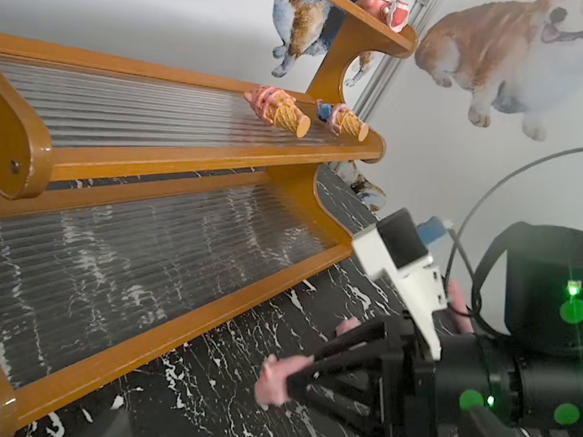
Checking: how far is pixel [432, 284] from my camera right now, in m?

0.31

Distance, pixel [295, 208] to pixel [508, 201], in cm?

40

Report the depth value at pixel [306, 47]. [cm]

79

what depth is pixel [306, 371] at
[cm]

32

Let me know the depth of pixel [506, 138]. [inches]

31

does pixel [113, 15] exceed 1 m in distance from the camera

No.

